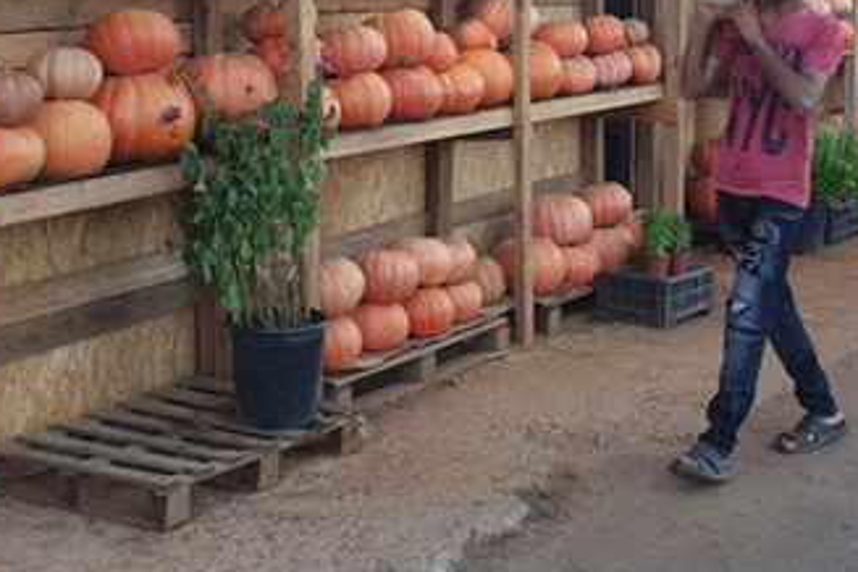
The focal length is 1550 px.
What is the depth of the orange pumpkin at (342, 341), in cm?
724.2
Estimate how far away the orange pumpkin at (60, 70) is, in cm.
612.9
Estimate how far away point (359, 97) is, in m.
7.39
